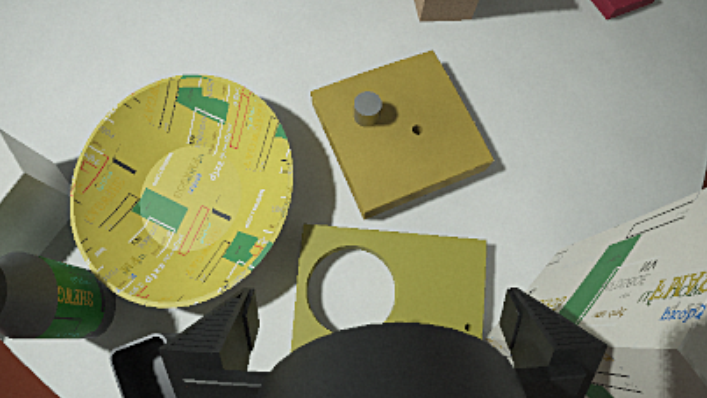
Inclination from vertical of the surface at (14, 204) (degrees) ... 0 degrees
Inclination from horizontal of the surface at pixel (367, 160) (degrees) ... 0 degrees
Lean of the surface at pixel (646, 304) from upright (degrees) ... 0 degrees
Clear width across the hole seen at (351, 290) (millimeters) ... 54 millimeters
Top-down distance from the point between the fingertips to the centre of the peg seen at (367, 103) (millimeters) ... 124 millimeters
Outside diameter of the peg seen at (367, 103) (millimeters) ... 17 millimeters
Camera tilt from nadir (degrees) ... 16 degrees
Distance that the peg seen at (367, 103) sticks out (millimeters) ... 16 millimeters
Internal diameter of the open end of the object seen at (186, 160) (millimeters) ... 142 millimeters
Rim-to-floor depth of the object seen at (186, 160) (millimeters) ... 32 millimeters
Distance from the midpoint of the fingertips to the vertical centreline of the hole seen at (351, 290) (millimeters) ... 17 millimeters
